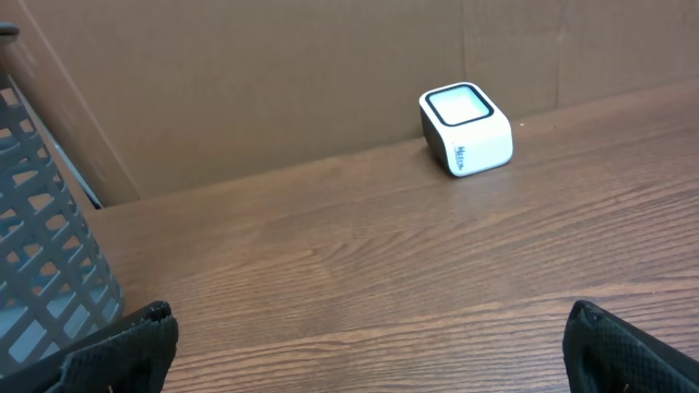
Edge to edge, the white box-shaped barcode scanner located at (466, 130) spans 11cm.
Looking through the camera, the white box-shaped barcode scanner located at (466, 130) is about 45cm away.
